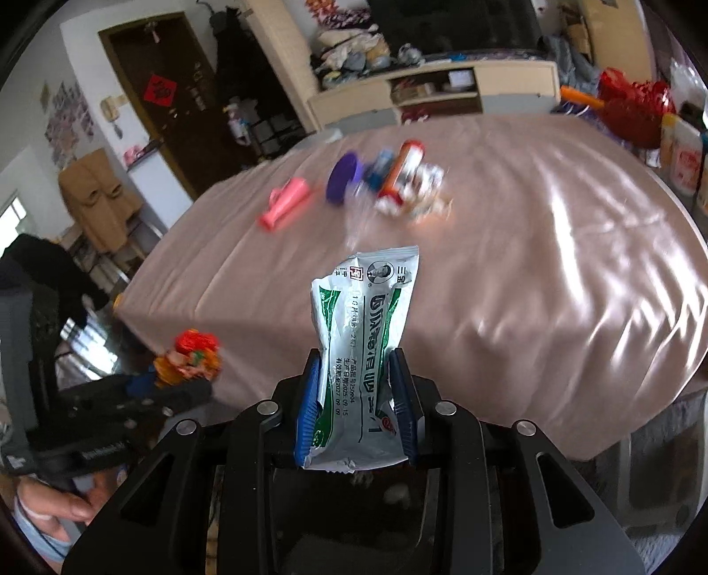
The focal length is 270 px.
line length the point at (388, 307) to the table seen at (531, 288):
4.8 inches.
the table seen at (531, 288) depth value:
6.6 inches.
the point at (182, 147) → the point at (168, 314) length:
87.1 inches.
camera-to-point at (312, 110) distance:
55.4 inches.
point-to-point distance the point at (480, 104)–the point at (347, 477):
66.9 inches.
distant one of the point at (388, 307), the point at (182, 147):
The point at (182, 147).
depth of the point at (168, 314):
12.9 inches.
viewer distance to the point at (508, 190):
9.8 inches.
